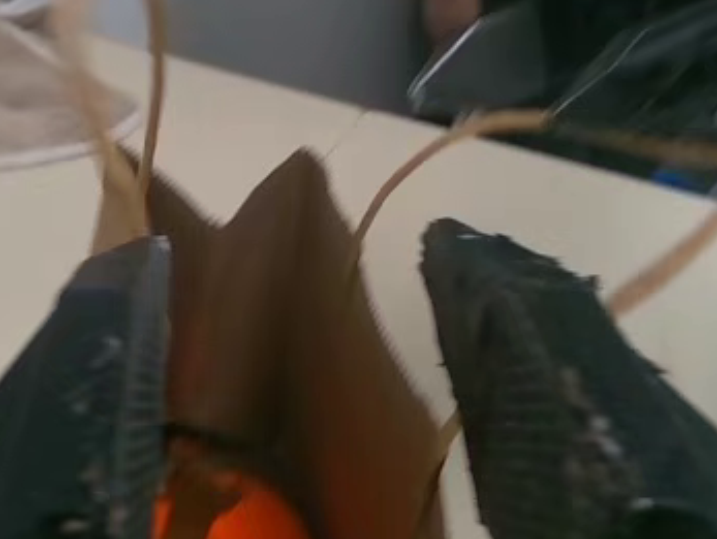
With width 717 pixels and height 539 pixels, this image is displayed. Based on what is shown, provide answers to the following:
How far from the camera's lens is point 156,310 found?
0.265 ft

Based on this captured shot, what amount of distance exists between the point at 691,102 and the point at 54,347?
20.7 cm

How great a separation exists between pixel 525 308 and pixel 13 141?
20.91 inches

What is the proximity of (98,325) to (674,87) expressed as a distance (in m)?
0.196

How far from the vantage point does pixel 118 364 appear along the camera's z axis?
6.8 centimetres

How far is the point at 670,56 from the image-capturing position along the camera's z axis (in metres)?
0.217

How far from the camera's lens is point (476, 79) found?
9.38 inches

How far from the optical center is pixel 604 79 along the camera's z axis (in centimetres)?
21.2

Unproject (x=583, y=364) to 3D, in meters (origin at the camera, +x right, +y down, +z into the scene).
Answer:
(0.019, 0.008, 0.072)

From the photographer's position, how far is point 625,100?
222 millimetres

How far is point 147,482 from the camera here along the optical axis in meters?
0.070

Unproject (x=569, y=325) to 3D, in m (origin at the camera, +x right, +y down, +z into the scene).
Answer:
(0.019, 0.005, 0.077)

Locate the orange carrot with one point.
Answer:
(253,535)

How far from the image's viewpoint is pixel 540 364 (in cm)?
7.3
